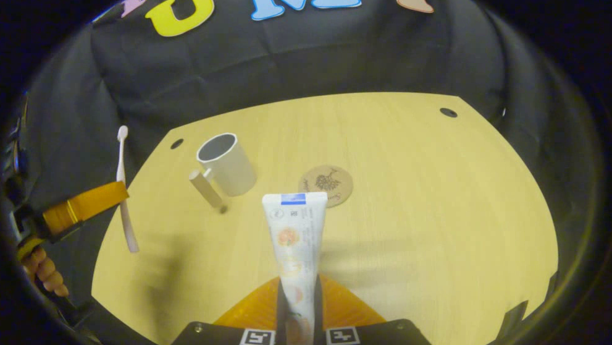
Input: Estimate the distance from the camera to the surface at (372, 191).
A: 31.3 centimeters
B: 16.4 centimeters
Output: A: 31.3 centimeters
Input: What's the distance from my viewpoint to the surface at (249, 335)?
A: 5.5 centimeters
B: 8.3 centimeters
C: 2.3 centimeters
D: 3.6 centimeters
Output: A: 5.5 centimeters
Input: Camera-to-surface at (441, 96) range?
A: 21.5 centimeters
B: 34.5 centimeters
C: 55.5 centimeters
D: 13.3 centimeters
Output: C: 55.5 centimeters
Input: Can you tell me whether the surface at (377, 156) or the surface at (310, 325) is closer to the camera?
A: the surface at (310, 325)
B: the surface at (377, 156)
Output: A: the surface at (310, 325)
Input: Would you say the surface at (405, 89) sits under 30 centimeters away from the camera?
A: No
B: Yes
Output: A: No
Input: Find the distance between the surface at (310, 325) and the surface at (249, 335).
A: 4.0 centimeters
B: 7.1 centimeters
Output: B: 7.1 centimeters
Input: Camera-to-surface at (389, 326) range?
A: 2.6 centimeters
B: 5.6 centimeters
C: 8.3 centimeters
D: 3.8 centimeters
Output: B: 5.6 centimeters
